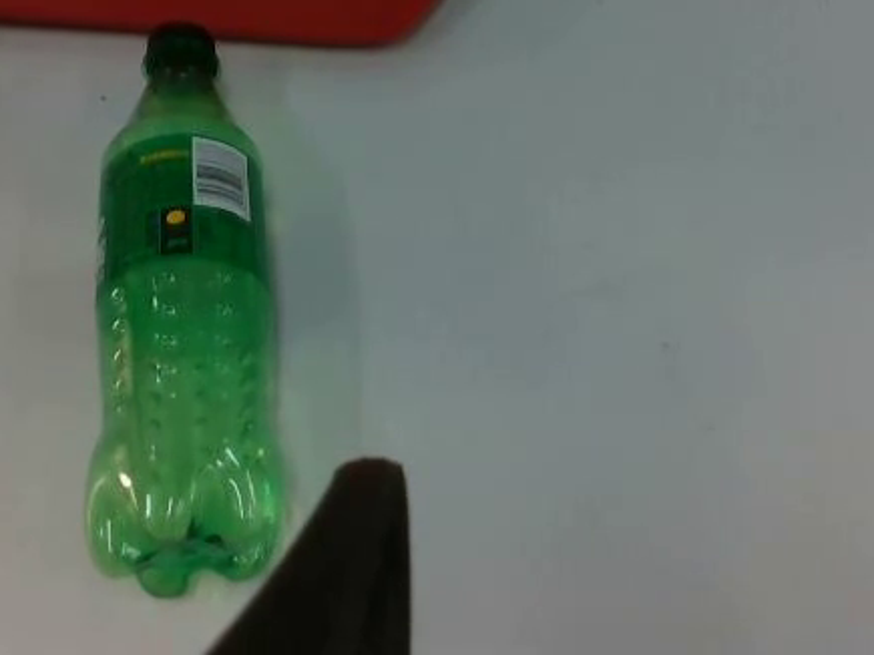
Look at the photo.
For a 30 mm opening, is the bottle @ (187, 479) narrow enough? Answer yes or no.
no

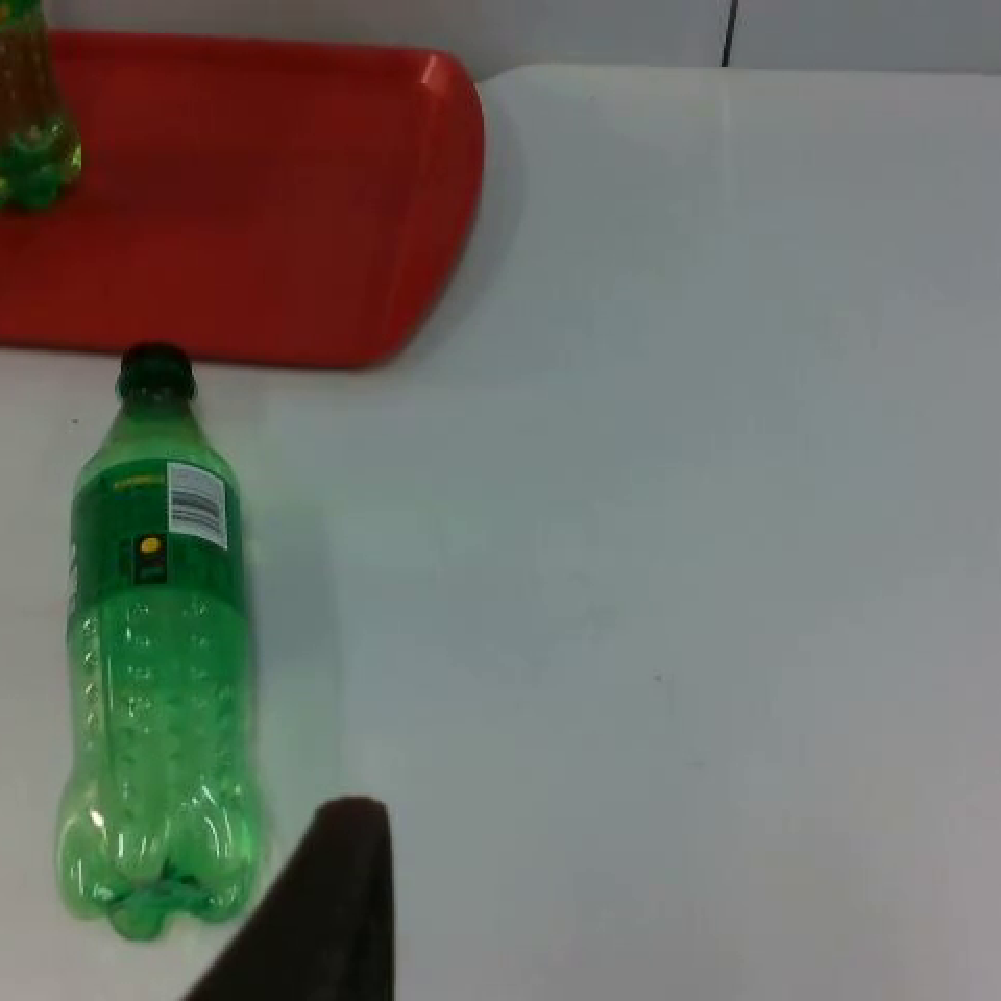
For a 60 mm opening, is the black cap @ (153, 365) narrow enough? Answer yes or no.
yes

